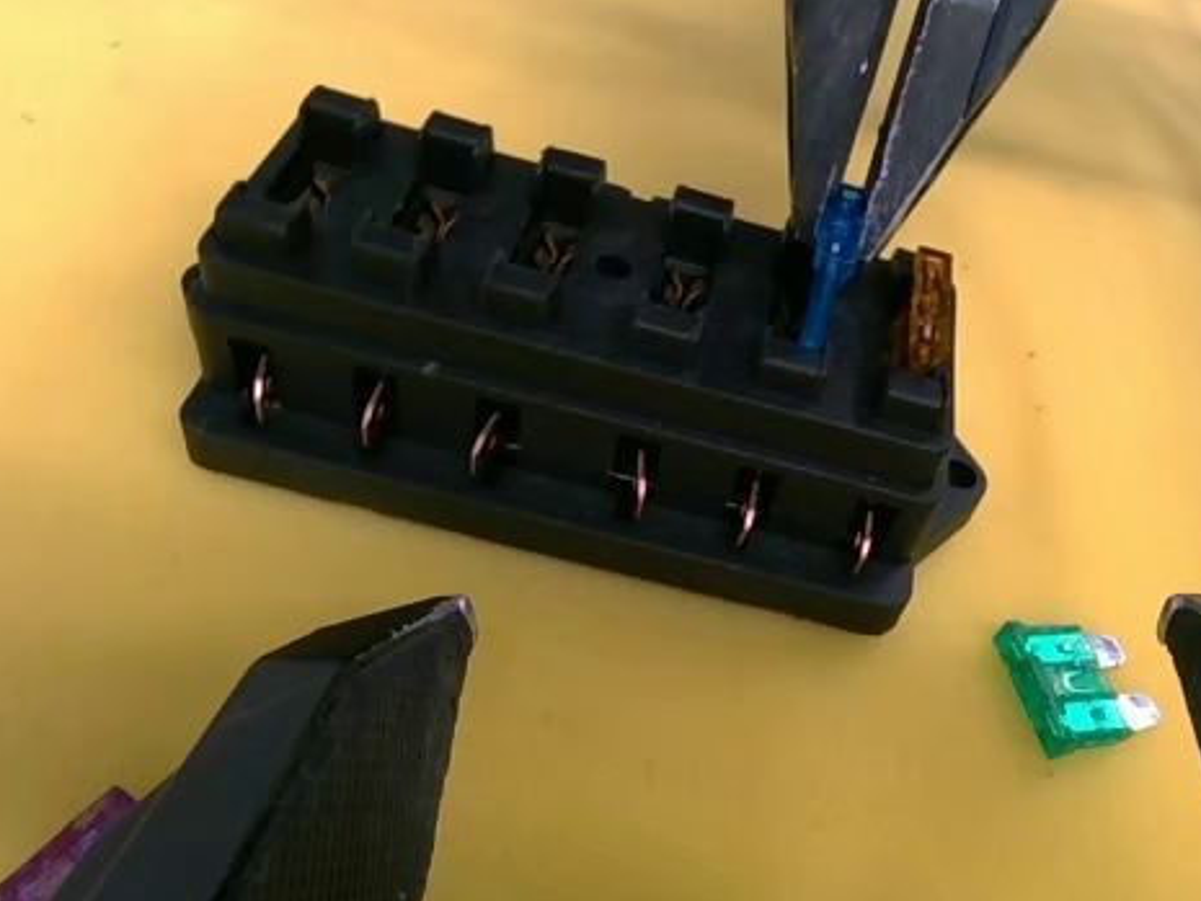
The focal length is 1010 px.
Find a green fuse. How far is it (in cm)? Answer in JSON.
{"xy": [1052, 662], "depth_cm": 12.9}
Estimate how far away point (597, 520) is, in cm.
12.7
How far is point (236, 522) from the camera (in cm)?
12.3
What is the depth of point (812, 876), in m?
0.11
